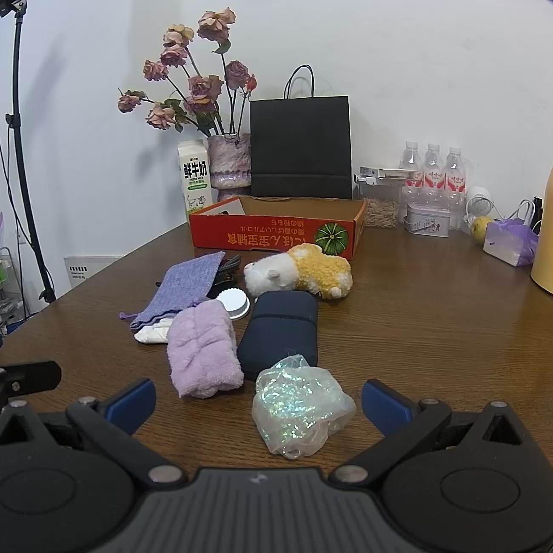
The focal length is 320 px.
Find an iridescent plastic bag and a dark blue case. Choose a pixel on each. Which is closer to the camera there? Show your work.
Iridescent plastic bag: pixel (301, 415), depth ≈ 17.6 cm
Dark blue case: pixel (280, 332), depth ≈ 28.9 cm
Depths: 17.6 < 28.9
Closer to the camera: iridescent plastic bag
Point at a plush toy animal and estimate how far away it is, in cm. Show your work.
Location: (301, 270)
Edge pixels: (243, 269), (351, 272)
Span in pixels = √((351 − 243)² + (272 − 269)²) = 108 px
True span ≈ 13.5 cm
Depth = focal length × true span / span in pixels = 320 × 13.5 / 108 = 40.0 cm
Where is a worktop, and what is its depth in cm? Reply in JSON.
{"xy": [450, 332], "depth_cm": 31.3}
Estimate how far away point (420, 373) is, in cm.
26.2
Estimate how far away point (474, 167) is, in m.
0.636
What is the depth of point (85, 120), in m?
0.898
